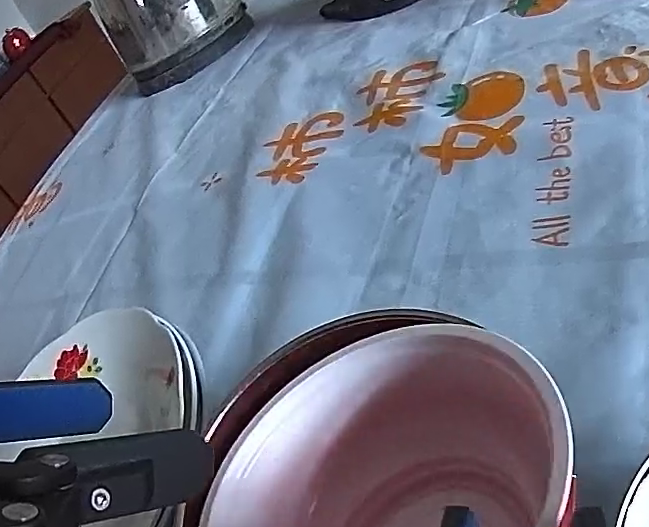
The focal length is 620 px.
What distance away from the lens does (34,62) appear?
7.112 feet

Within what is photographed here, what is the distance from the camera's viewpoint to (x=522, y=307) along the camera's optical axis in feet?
0.831

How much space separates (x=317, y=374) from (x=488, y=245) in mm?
137

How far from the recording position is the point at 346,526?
17.3 cm

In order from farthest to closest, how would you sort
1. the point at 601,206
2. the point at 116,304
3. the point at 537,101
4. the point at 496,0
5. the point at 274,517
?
1. the point at 496,0
2. the point at 116,304
3. the point at 537,101
4. the point at 601,206
5. the point at 274,517

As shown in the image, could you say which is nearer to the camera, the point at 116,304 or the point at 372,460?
the point at 372,460

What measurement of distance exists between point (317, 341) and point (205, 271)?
20.4 cm

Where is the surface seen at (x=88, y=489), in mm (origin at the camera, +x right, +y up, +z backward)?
(-55, -45, -122)

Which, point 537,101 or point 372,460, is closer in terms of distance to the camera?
point 372,460

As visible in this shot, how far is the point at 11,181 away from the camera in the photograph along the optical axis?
6.918 feet

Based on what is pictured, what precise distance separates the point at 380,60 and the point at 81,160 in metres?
0.383

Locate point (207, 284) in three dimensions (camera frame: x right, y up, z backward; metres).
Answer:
(-0.072, -0.011, -0.373)

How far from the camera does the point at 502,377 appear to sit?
0.495 feet

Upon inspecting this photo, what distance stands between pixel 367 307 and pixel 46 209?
0.480 m

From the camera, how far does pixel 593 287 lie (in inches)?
9.55

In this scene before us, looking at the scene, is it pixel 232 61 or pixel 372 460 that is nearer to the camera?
pixel 372 460

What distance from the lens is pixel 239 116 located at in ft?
1.725

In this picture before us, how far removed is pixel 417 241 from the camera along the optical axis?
12.25 inches

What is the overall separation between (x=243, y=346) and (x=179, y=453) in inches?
6.75

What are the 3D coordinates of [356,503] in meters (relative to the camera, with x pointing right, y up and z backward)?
(0.007, -0.072, -0.176)

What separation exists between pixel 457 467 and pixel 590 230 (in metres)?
0.153

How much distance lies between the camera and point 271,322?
321 mm

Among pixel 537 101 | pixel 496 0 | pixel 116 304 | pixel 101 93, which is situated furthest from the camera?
pixel 101 93
